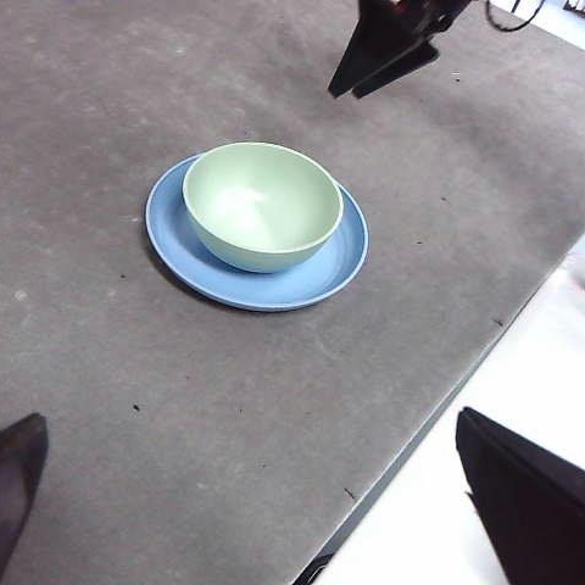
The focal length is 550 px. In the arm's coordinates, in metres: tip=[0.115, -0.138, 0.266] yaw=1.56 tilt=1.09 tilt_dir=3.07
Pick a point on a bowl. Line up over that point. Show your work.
Bowl: pixel (262, 205)
Going straight down, the gripper lands: below the picture
Offset right in the picture ≈ 0.030 m
Offset up in the picture ≈ 0.352 m
Picture right, in the arm's axes = (cos(yaw), sin(yaw)) = (cos(1.56), sin(1.56)) = (0.011, 1.000)
Picture up, in the arm's axes = (-sin(yaw), cos(yaw)) = (-1.000, 0.011)
Move = offset right * picture right + offset up * picture up = 0.030 * (0.011, 1.000) + 0.352 * (-1.000, 0.011) = (-0.352, 0.034) m
Goal = tip + move = (0.115, -0.138) + (-0.352, 0.034) = (-0.237, -0.104) m
Length of the move = sqrt((-0.352)^2 + 0.034^2) = 0.354 m
Lined up before the move (within 0.02 m)? 0.354 >= 0.02, so no
